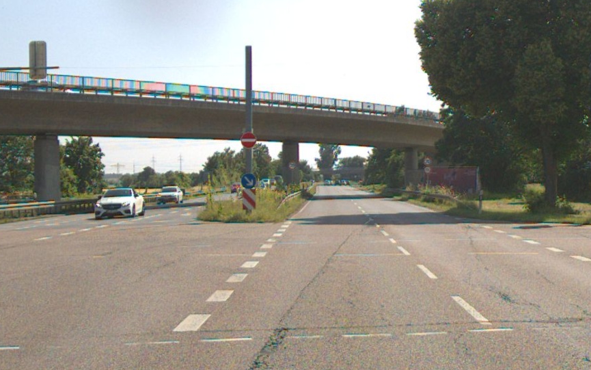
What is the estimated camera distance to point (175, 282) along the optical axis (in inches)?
678

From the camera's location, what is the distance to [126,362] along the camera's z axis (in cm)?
951

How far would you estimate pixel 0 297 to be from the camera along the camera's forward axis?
14.9 meters

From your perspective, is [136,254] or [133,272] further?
[136,254]

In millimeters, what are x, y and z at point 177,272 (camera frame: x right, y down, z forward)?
(-2019, 1425, 19089)

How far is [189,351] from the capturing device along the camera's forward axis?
10.1 m

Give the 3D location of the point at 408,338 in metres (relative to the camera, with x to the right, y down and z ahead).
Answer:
(1.13, 1.45, 10.92)

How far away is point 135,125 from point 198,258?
55789 mm

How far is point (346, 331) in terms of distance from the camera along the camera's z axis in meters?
11.4

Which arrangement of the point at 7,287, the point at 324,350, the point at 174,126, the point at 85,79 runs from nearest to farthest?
the point at 324,350
the point at 7,287
the point at 85,79
the point at 174,126

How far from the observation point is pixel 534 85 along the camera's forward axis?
161 ft

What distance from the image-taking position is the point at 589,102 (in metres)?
49.5

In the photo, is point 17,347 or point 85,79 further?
point 85,79

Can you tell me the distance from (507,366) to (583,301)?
5.31 m

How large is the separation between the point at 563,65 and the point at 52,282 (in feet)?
116

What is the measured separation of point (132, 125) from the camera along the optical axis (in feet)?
253

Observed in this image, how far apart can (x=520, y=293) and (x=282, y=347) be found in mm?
6010

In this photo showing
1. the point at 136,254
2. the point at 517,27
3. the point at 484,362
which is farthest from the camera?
the point at 517,27

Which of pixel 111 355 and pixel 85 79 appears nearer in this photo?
pixel 111 355

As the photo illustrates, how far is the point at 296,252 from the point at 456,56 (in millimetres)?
29428

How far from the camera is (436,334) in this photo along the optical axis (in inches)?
439

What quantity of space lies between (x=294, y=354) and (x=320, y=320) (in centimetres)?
237

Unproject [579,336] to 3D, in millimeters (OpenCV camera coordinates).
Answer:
(2851, 1451, 10948)
